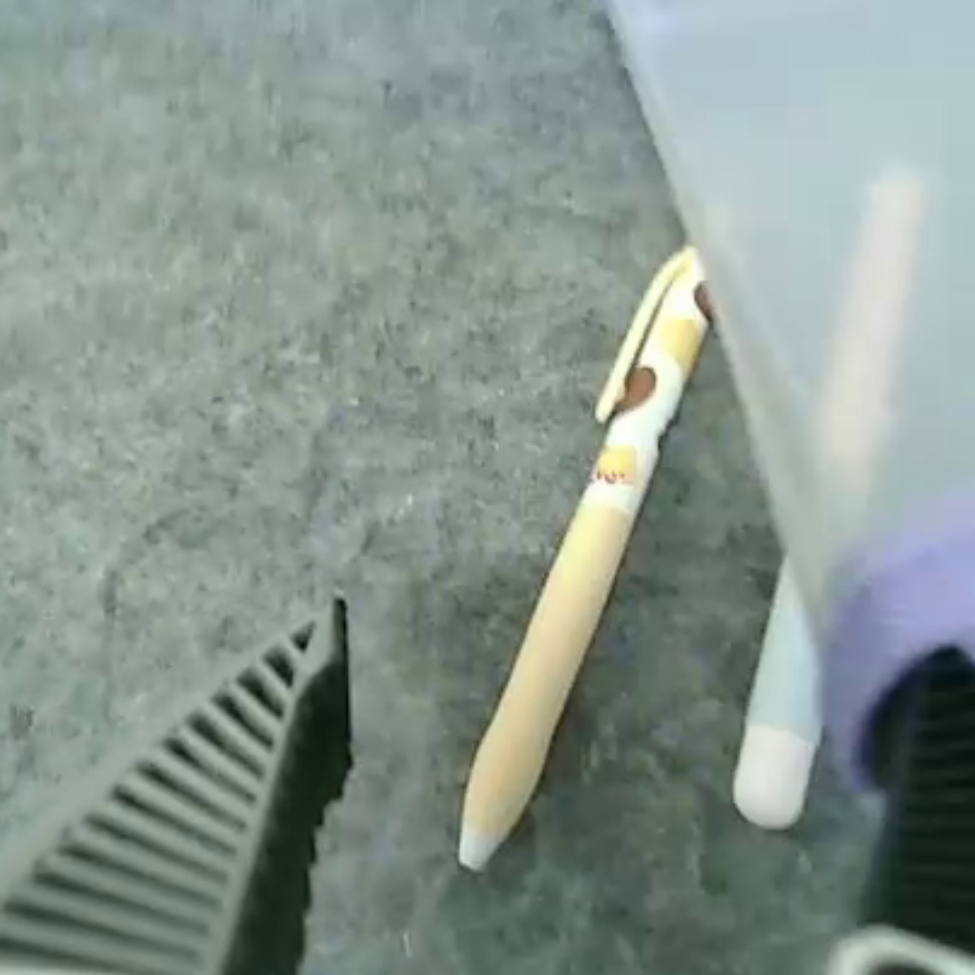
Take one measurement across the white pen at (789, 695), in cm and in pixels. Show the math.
Actual span ≈ 3.7 cm
Edge pixels: (763, 825), (807, 612)
Span in the image = √((807 − 763)² + (825 − 612)²) = 217 px
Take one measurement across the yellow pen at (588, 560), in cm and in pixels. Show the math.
Actual span ≈ 1.2 cm
Edge pixels: (558, 549), (617, 571)
Span in the image = √((617 − 558)² + (571 − 549)²) = 63 px
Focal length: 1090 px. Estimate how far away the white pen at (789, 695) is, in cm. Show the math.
Depth = focal length × actual span ÷ span in the image = 1090 × 3.7 ÷ 217 = 18.6 cm
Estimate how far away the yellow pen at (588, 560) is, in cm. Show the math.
Depth = focal length × actual span ÷ span in the image = 1090 × 1.2 ÷ 63 = 20.8 cm
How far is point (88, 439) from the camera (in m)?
0.230
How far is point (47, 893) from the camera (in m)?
0.081
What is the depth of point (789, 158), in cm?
23.1
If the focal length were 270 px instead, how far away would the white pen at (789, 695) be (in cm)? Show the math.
Depth = focal length × actual span ÷ span in the image = 270 × 3.7 ÷ 217 = 4.6 cm
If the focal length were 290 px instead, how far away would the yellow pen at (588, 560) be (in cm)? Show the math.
Depth = focal length × actual span ÷ span in the image = 290 × 1.2 ÷ 63 = 5.5 cm
